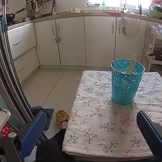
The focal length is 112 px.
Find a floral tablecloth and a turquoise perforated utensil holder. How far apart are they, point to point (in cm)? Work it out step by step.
Floral tablecloth: pixel (110, 125), depth ≈ 36.4 cm
Turquoise perforated utensil holder: pixel (125, 83), depth ≈ 38.0 cm
Offset across the image ≈ 15.6 cm
Depth offset = 38.0 - 36.4 = 1.6 cm
Straight-line distance = √(offset across the image² + depth offset²) = √(15.6² + 1.6²) = 15.7 cm
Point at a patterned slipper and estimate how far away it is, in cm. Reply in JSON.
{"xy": [62, 118], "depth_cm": 80.1}
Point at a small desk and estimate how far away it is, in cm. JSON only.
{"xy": [115, 140], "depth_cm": 31.0}
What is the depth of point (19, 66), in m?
1.15
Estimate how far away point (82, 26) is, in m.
1.21
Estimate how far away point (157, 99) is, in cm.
45.4
